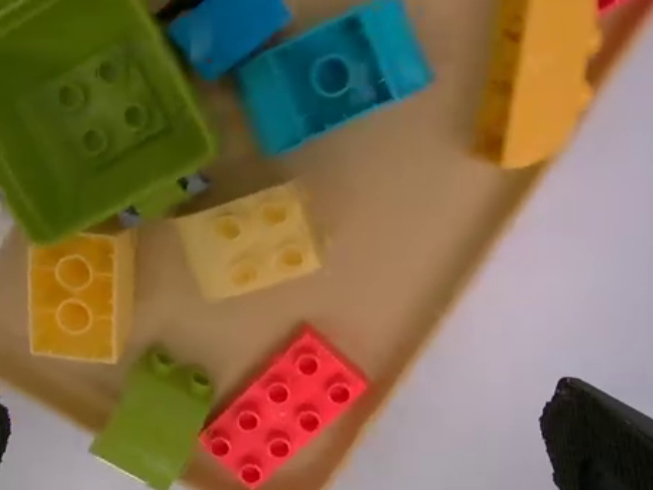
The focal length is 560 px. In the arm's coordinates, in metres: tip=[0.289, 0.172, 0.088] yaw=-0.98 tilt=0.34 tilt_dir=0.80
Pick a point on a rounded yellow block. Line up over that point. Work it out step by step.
Rounded yellow block: pixel (550, 58)
Spot straight below the gripper: (293, 271)
Error right in the image ≈ 0.076 m
Error up in the image ≈ 0.068 m
Image right, in the arm's axes = (cos(yaw), sin(yaw)) = (cos(-0.98), sin(-0.98)) = (0.557, -0.830)
Image up, in the arm's axes = (-sin(yaw), cos(yaw)) = (0.830, 0.557)
Move = error right × image right + error up × image up = 0.076 × (0.557, -0.830) + 0.068 × (0.830, 0.557) = (0.099, -0.025) m
New position = tip + move = (0.289, 0.172) + (0.099, -0.025) = (0.388, 0.147) m
Length of the move = √(0.099² + (-0.025)²) = 0.102 m
Lined up already (within 0.02 m)? 0.102 ≥ 0.02, so no
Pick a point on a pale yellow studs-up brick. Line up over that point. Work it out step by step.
Pale yellow studs-up brick: pixel (248, 242)
Spot straight below the gripper: (293, 271)
Error right in the image ≈ -0.015 m
Error up in the image ≈ 0.010 m
Image right, in the arm's axes = (cos(yaw), sin(yaw)) = (cos(-0.98), sin(-0.98)) = (0.557, -0.830)
Image up, in the arm's axes = (-sin(yaw), cos(yaw)) = (0.830, 0.557)
Move = error right × image right + error up × image up = -0.015 × (0.557, -0.830) + 0.010 × (0.830, 0.557) = (0.000, 0.018) m
New position = tip + move = (0.289, 0.172) + (0.000, 0.018) = (0.289, 0.190) m
Length of the move = √(0.000² + 0.018²) = 0.018 m
Lined up already (within 0.02 m)? 0.018 < 0.02, so yes
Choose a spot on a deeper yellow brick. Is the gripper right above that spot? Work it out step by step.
Deeper yellow brick: pixel (82, 294)
Spot straight below the gripper: (293, 271)
Error right in the image ≈ -0.076 m
Error up in the image ≈ -0.009 m
Image right, in the arm's axes = (cos(yaw), sin(yaw)) = (cos(-0.98), sin(-0.98)) = (0.557, -0.830)
Image up, in the arm's axes = (-sin(yaw), cos(yaw)) = (0.830, 0.557)
Move = error right × image right + error up × image up = -0.076 × (0.557, -0.830) + (-0.009) × (0.830, 0.557) = (-0.050, 0.058) m
New position = tip + move = (0.289, 0.172) + (-0.050, 0.058) = (0.239, 0.230) m
Length of the move = √((-0.050)² + 0.058²) = 0.077 m
Lined up (within 0.02 m)? 0.077 ≥ 0.02, so no
